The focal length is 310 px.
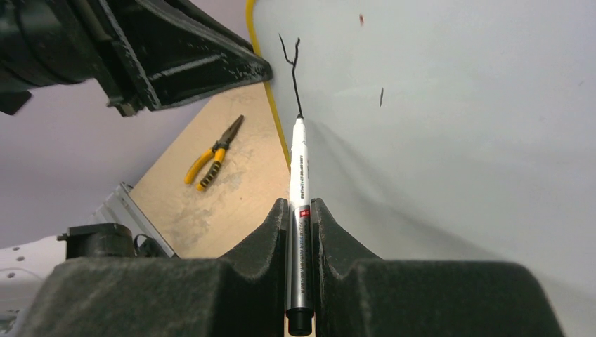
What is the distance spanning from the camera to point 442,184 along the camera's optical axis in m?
0.169

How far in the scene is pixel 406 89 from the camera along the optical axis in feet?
0.489

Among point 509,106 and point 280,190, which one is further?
point 280,190

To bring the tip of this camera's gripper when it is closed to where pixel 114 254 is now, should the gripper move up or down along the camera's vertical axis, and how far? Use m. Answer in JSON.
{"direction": "down", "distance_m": 0.069}

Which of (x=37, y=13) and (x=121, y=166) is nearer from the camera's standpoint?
(x=37, y=13)

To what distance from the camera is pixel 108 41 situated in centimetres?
17.6

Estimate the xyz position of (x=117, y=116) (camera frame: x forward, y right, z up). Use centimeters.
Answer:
(58.0, -35.8, 10.8)

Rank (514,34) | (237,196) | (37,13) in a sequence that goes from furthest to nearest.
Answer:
(237,196)
(37,13)
(514,34)

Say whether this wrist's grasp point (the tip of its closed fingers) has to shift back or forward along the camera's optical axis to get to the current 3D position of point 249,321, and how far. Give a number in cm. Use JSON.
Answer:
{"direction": "back", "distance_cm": 9.4}

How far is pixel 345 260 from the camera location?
0.259 feet

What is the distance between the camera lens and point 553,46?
10.0 centimetres

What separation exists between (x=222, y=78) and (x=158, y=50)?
0.137ft

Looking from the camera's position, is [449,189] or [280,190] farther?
[280,190]

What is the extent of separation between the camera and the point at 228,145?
0.555 metres

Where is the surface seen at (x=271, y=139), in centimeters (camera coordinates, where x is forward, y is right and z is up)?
(52.2, -5.4, 5.7)

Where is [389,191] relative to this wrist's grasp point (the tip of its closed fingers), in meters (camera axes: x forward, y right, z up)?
(0.056, 0.059, 0.014)

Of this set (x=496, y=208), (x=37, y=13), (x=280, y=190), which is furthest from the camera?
(x=280, y=190)

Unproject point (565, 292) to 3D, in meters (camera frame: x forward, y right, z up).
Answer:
(0.154, 0.133, -0.061)

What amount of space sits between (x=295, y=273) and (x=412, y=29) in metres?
0.111

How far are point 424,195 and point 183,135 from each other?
22.29 inches

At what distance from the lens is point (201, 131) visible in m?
0.620

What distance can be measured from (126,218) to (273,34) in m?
0.525

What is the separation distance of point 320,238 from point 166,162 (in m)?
0.592

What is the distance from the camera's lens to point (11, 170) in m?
0.504

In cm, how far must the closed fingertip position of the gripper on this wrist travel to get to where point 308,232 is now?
2.2

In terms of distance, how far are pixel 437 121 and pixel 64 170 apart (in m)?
0.651

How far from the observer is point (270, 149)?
50.9cm
